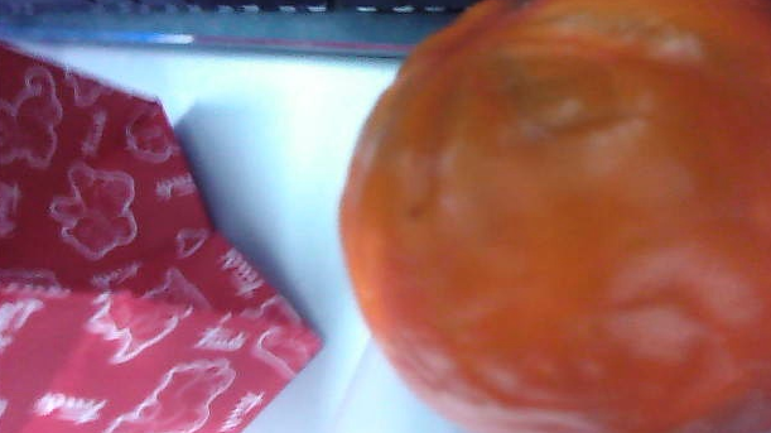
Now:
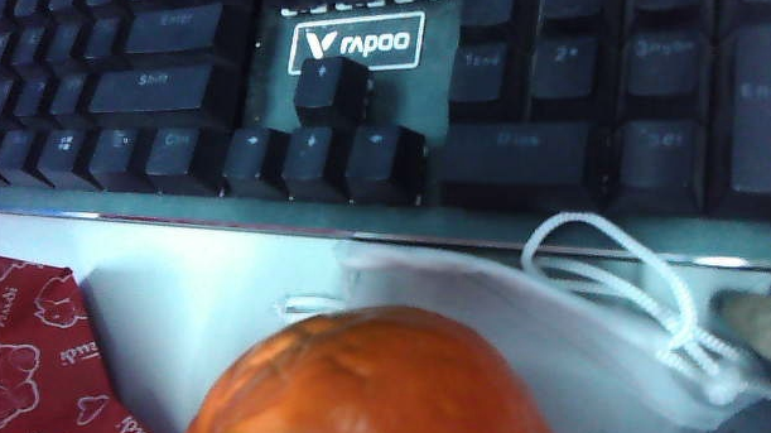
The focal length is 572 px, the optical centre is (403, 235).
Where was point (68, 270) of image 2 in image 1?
[158, 100]
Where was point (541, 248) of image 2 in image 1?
moved
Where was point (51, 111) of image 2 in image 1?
out of view
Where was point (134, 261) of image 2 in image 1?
[228, 92]
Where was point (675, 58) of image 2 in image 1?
out of view
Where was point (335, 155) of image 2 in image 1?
out of view
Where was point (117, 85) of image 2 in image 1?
out of view
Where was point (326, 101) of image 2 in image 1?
out of view
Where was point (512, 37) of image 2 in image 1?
out of view
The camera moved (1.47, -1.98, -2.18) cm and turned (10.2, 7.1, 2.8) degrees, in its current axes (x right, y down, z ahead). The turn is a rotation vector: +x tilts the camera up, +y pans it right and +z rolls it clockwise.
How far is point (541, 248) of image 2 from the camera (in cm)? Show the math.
Same point in image 1: it moved, so can't triangulate
Depth by eye ≈ 14.5 cm
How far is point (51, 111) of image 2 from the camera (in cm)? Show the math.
Same point in image 1: out of view, so can't triangulate
Depth by eye ≈ 20.1 cm
